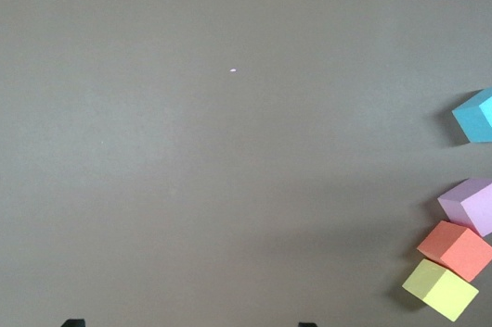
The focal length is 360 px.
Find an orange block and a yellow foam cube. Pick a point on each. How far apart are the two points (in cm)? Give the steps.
Orange block: at (451, 245), depth ≈ 52.2 cm
Yellow foam cube: at (433, 283), depth ≈ 53.2 cm
Difference in the image plane ≈ 6.3 cm
Depth difference = 53.2 - 52.2 = 1.0 cm
Straight-line distance = sqrt(difference in the image plane^2 + depth difference^2) = sqrt(6.3^2 + 1.0^2) = 6.4 cm
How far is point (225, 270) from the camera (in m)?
0.599
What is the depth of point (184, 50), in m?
0.553
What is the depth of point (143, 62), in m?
0.558
